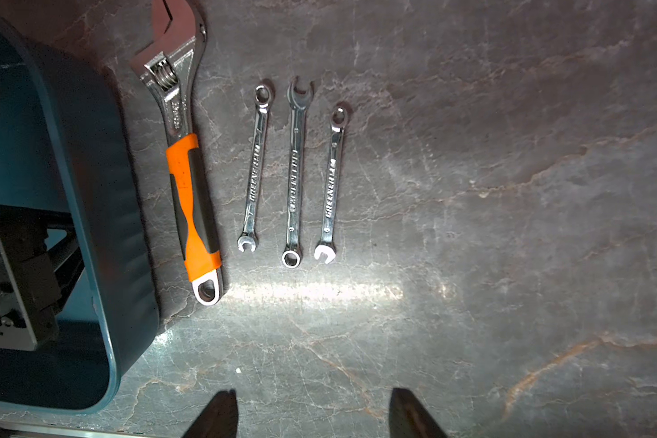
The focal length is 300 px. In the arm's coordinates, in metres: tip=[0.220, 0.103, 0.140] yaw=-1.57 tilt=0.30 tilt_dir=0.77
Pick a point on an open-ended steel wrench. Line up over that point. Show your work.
Open-ended steel wrench: pixel (324, 249)
Where the gripper would land: (349, 266)
Offset right in the picture ≈ -0.018 m
Offset up in the picture ≈ 0.011 m
Picture right, in the arm's axes = (cos(yaw), sin(yaw)) = (cos(-1.57), sin(-1.57)) = (0.001, -1.000)
Picture up, in the arm's axes = (-sin(yaw), cos(yaw)) = (1.000, 0.001)
Move = offset right × picture right + offset up × picture up = -0.018 × (0.001, -1.000) + 0.011 × (1.000, 0.001) = (0.011, 0.018) m
Target = tip + move = (0.220, 0.103) + (0.011, 0.018) = (0.231, 0.121) m
Length of the move = √(0.011² + 0.018²) = 0.021 m
Lined up already (within 0.02 m)? 0.021 ≥ 0.02, so no
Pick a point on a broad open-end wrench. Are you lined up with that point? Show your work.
Broad open-end wrench: pixel (297, 99)
Where the gripper would land: (349, 266)
Offset right in the picture ≈ -0.036 m
Offset up in the picture ≈ 0.105 m
Picture right, in the arm's axes = (cos(yaw), sin(yaw)) = (cos(-1.57), sin(-1.57)) = (0.001, -1.000)
Picture up, in the arm's axes = (-sin(yaw), cos(yaw)) = (1.000, 0.001)
Move = offset right × picture right + offset up × picture up = -0.036 × (0.001, -1.000) + 0.105 × (1.000, 0.001) = (0.105, 0.036) m
Target = tip + move = (0.220, 0.103) + (0.105, 0.036) = (0.325, 0.139) m
Length of the move = √(0.105² + 0.036²) = 0.111 m
Lined up (within 0.02 m)? 0.111 ≥ 0.02, so no
